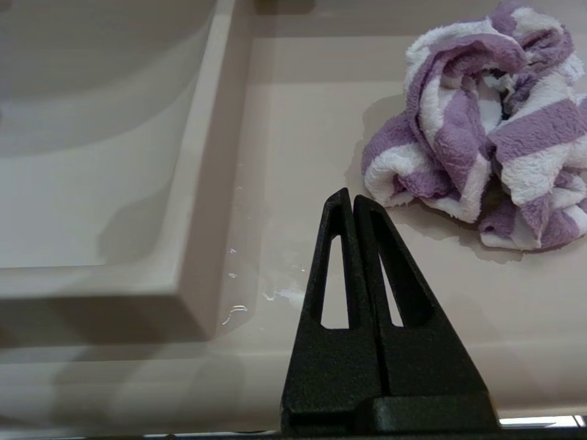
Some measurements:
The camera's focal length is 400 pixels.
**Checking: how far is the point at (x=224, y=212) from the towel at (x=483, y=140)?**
16.6 cm

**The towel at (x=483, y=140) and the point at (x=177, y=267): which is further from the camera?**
The towel at (x=483, y=140)

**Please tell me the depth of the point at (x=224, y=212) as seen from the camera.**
26.1 cm

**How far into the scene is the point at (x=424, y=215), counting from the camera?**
25.4 cm

